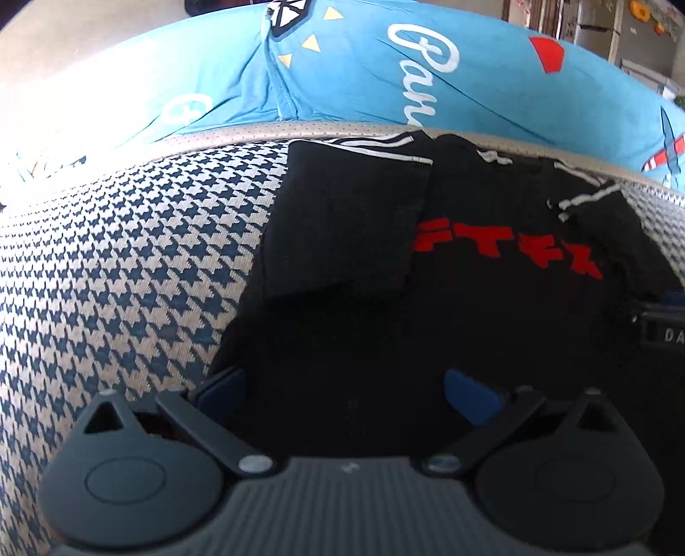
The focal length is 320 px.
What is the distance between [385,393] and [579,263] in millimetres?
180

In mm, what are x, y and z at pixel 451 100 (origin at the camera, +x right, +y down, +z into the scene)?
(118, -226, 307)

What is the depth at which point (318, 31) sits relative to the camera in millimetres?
263

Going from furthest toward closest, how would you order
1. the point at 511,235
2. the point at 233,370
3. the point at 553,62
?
the point at 553,62 > the point at 511,235 > the point at 233,370

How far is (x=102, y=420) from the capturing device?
0.068 m

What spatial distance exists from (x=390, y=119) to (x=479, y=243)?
0.212 m

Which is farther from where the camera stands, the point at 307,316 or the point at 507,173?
the point at 507,173

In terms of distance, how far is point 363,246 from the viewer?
7.52 inches

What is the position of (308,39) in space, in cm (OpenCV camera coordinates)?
(-4.6, -28.4, 26.8)

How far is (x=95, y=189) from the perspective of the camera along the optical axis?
0.913 ft

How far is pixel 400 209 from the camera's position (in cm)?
21.2

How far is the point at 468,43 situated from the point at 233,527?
43.0 cm

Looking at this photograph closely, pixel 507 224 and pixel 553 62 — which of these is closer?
pixel 507 224

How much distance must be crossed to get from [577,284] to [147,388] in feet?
0.922

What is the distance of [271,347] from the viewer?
15.4 cm

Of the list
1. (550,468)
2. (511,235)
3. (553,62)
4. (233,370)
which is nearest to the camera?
(550,468)

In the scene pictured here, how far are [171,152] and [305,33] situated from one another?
8.16 inches

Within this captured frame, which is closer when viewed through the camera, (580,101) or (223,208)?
(223,208)

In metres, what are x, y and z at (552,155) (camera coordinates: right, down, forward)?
(0.251, -0.172, 0.309)

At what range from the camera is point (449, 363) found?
15.0 cm

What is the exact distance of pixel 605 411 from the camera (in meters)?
0.067

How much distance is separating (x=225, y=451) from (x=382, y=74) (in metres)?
0.369

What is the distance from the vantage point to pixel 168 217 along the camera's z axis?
0.755ft
